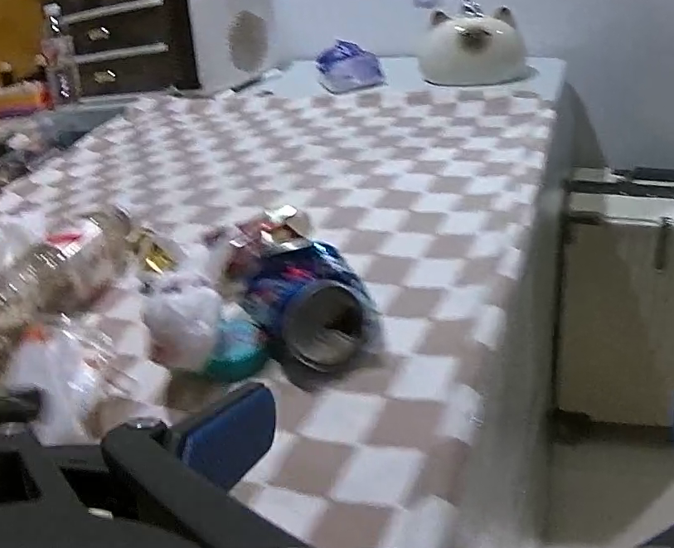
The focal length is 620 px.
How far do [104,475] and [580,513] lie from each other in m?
1.181

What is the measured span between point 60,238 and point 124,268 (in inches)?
3.12

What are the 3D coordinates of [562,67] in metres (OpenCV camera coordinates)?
(0.387, -0.366, 0.992)

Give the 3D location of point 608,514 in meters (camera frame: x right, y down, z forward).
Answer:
(0.501, 0.479, 1.051)

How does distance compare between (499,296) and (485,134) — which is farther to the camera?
(485,134)

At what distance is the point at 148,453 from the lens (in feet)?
0.288

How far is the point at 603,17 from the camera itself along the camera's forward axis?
0.980m

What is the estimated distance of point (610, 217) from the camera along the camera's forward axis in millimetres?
955

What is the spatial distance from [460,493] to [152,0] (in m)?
1.102

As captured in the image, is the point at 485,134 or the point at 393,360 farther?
the point at 485,134

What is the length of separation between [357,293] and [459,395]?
98 millimetres

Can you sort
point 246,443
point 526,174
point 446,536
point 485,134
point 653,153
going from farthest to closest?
point 653,153
point 485,134
point 526,174
point 446,536
point 246,443

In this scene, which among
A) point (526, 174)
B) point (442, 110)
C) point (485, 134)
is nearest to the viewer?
point (526, 174)

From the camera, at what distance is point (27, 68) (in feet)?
4.641

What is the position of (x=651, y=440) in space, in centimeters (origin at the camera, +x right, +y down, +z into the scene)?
(65.6, 37.2, 117.0)

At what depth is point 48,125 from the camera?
3.876ft

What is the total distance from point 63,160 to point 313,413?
0.703 meters

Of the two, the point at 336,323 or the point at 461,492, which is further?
the point at 336,323

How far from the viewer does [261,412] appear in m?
0.130

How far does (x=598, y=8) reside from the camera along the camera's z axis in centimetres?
97.5

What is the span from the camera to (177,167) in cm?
79.5

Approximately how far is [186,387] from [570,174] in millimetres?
921

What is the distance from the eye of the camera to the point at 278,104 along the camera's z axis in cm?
96.5
